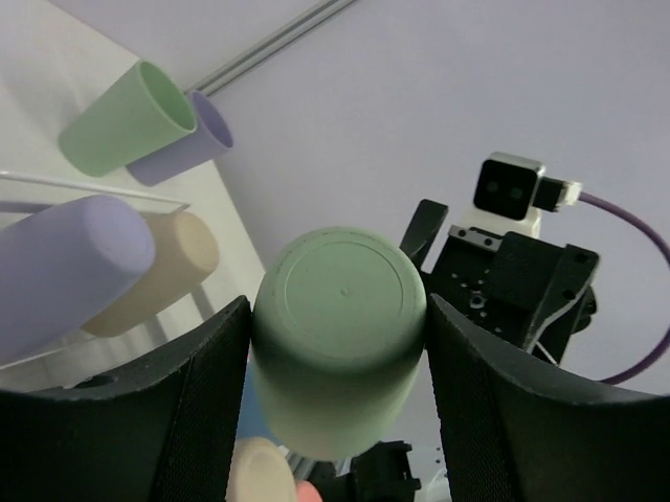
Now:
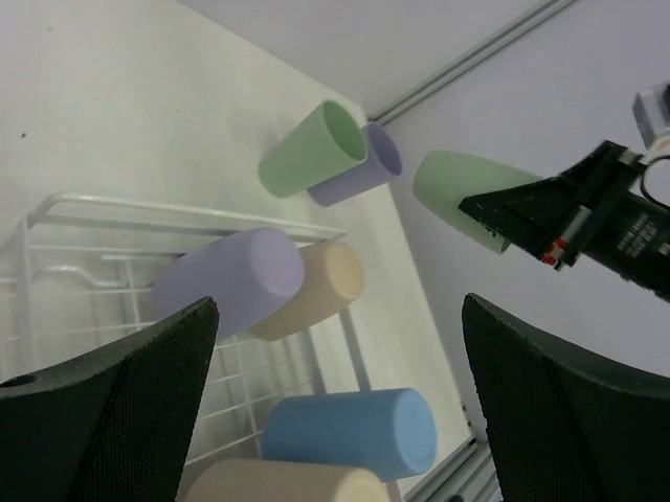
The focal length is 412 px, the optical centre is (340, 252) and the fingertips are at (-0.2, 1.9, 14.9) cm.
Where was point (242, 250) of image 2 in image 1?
[73, 222]
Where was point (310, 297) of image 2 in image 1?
[161, 275]
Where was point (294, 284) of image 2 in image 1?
[145, 259]
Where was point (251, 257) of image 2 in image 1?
[89, 229]
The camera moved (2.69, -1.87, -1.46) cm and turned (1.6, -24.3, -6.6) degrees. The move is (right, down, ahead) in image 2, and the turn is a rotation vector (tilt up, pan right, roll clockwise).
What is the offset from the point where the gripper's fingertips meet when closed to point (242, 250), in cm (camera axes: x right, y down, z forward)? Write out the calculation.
Match in image 1: (73, 222)
Lens distortion: small
Without the rotation = (73, 222) rotated by (-1.6, 24.3, 6.6) degrees = (281, 221)
Shift in x = 281 - 242 = 39 px
Pixels from centre = 281 - 340 = -59 px
Depth = (focal length * move right - pixels from centre * move ahead) / shift = (412 * 2.69 - (-59) * (-1.46)) / 39 = (1108.28 - 86.14) / 39 = 1022.14 / 39 = 26.2 cm
Right of the camera = (x - centre x) * depth / focal length = (242 - 340) * 26.2 / 412 = -6.2 cm
Down from the camera = (y - centre y) * depth / focal length = (250 - 252) * 26.2 / 412 = -0.1 cm
From the fingertips = (right, down, depth) - fingertips = (-6.2, -0.1, 26.2) - (-0.2, 1.9, 14.9) = (-6.0, -2.0, 11.3) cm
Between the fingers? no
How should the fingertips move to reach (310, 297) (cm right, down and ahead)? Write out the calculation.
Match in image 1: (161, 275)
Lens distortion: small
Without the rotation = (161, 275) rotated by (-1.6, 24.3, 6.6) degrees = (343, 275)
Shift in x = 343 - 310 = 33 px
Pixels from centre = 343 - 340 = 3 px
Depth = (focal length * move right - pixels from centre * move ahead) / shift = (412 * 2.69 - 3 * (-1.46)) / 33 = (1108.28 - (-4.38)) / 33 = 1112.66 / 33 = 33.7 cm
Right of the camera = (x - centre x) * depth / focal length = (310 - 340) * 33.7 / 412 = -2.5 cm
Down from the camera = (y - centre y) * depth / focal length = (297 - 252) * 33.7 / 412 = 3.7 cm
From the fingertips = (right, down, depth) - fingertips = (-2.5, 3.7, 33.7) - (-0.2, 1.9, 14.9) = (-2.3, 1.8, 18.8) cm
Between the fingers? no
